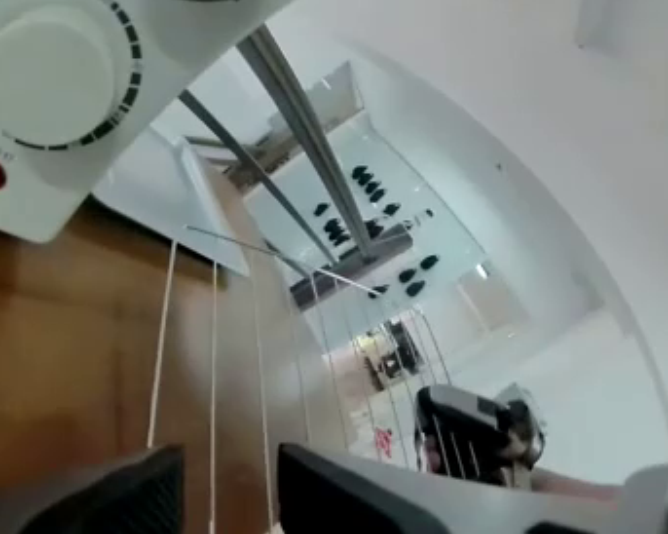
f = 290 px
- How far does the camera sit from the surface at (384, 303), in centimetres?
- 409.9 centimetres
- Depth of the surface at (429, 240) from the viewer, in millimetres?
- 4205 millimetres
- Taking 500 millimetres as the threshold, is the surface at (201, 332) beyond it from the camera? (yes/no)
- no
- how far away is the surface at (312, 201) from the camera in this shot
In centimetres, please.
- 467.4 centimetres
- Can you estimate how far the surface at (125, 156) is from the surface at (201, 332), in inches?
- 8.4 inches
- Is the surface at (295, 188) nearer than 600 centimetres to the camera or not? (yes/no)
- yes
